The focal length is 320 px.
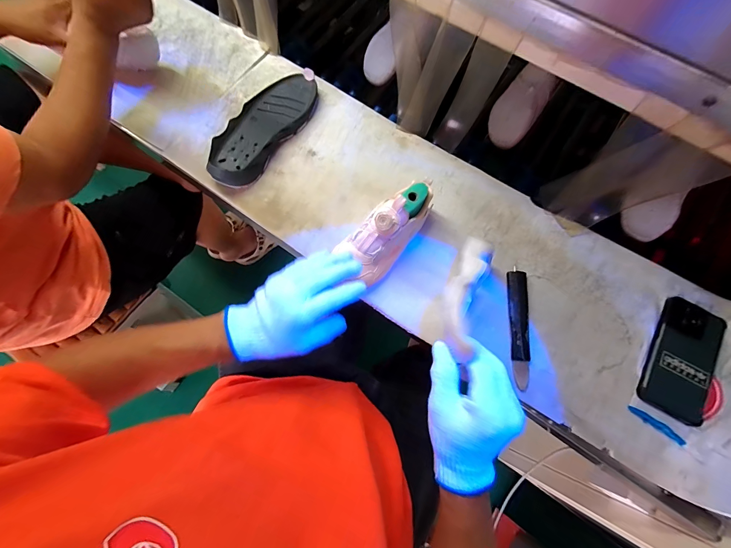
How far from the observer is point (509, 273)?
1.613ft

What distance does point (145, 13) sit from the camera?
1.584 ft

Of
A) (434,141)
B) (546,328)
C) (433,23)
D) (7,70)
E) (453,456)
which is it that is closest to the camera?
(453,456)

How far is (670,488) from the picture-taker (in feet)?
1.356

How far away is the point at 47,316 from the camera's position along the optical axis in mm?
584

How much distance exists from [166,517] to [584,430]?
1.601 ft

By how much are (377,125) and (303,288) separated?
355 mm

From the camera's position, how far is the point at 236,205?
520 millimetres

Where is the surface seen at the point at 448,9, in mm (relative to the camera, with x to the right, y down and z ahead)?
(100, -320, 388)

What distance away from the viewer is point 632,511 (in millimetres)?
523

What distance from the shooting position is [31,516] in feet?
0.635

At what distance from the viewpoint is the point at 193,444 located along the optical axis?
0.323 m

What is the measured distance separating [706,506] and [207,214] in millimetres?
1220

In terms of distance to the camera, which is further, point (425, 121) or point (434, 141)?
point (434, 141)

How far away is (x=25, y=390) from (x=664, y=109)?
69.4cm

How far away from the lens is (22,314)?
1.790 feet

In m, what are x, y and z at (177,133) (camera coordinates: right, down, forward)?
(-0.335, -0.251, 0.571)

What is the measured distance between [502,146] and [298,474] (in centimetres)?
62.7

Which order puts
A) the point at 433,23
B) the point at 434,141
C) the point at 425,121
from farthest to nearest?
1. the point at 434,141
2. the point at 425,121
3. the point at 433,23

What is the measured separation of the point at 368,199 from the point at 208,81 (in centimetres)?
38.8

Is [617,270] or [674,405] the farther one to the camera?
[617,270]

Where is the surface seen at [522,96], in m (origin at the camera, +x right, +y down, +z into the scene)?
(0.290, -0.330, 0.595)

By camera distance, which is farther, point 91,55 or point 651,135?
point 91,55
